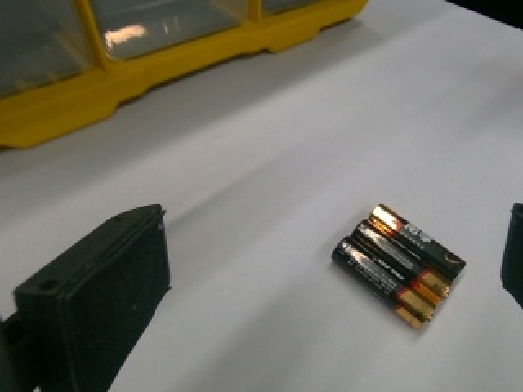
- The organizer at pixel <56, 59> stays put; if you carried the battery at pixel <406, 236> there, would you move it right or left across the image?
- left
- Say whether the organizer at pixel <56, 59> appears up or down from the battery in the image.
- up
